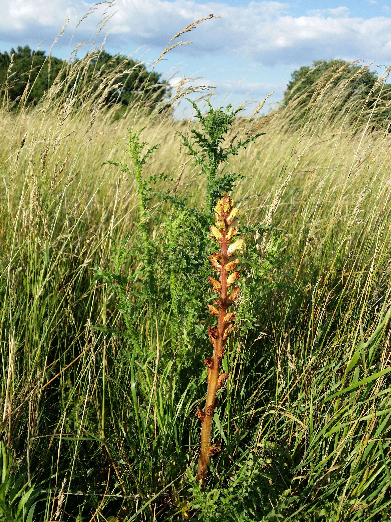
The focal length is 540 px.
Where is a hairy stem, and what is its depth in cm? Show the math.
Position in the image: (214, 371)
Endpoints: (203, 486), (224, 231)
Size in the image = √((224 - 203)² + (486 - 231)²) = 256 px
Physical size ≈ 47.0 cm
Depth = focal length × physical size / size in the image = 540 × 47.0 / 256 = 99.1 cm
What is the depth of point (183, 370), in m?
1.35
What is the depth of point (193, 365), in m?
1.36
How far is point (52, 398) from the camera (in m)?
1.41
